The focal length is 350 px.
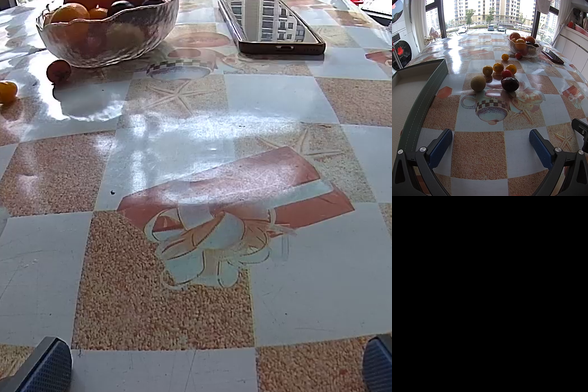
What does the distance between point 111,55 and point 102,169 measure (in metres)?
0.127

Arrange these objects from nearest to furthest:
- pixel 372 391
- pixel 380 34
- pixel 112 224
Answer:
1. pixel 372 391
2. pixel 112 224
3. pixel 380 34

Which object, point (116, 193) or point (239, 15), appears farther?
point (239, 15)

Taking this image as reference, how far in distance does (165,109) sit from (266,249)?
0.376ft

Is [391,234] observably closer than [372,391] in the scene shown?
No

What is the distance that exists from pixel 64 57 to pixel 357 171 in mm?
232

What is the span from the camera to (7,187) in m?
0.172

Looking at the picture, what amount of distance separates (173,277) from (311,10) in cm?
36.8

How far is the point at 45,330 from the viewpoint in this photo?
0.379 feet

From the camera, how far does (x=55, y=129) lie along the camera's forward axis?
20.5cm

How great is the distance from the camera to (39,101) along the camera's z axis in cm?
23.4

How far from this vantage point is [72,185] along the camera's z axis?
16.8 centimetres

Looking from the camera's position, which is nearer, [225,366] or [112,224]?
[225,366]

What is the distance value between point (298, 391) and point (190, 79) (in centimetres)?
20.3

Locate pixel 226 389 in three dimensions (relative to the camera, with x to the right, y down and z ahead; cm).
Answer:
(0.9, 6.1, 9.9)

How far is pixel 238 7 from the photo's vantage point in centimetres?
33.2

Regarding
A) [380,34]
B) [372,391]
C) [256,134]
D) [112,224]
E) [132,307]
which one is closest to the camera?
[372,391]

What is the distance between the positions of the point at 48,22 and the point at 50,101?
7.7 centimetres

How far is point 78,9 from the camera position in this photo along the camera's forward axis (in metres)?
0.234

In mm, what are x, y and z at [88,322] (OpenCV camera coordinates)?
(-40, 45, 117)

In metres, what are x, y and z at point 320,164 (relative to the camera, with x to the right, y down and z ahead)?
(0.063, -0.017, 0.169)

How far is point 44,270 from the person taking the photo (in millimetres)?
134

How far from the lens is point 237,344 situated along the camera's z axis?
0.358 ft
